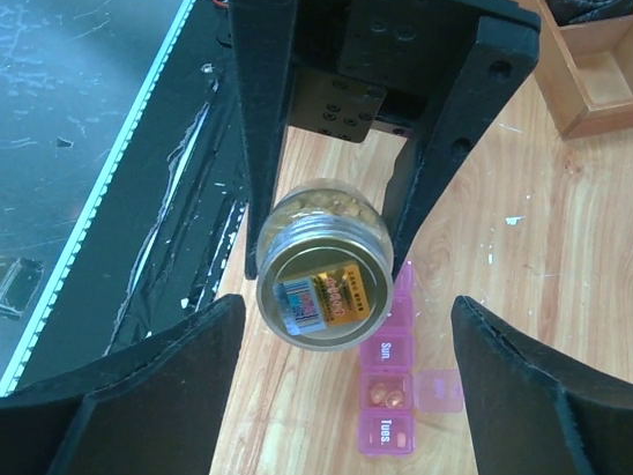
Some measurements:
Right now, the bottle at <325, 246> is 3.0 centimeters from the gripper tips.
